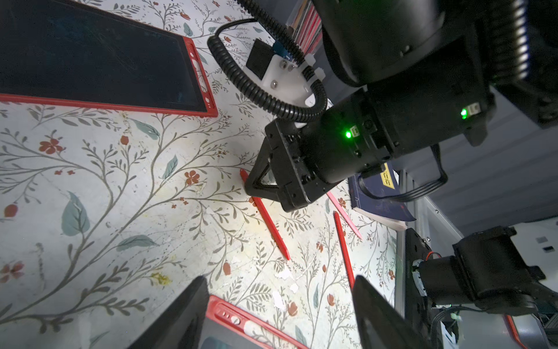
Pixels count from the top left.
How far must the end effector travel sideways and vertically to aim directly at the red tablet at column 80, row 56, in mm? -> Shift it 200 millimetres left and 98 millimetres up.
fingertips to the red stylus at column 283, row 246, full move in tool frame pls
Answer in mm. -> Move 6 millimetres right, 83 millimetres down and 103 millimetres forward.
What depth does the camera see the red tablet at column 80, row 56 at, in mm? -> It's roughly 197 millimetres from the lens.
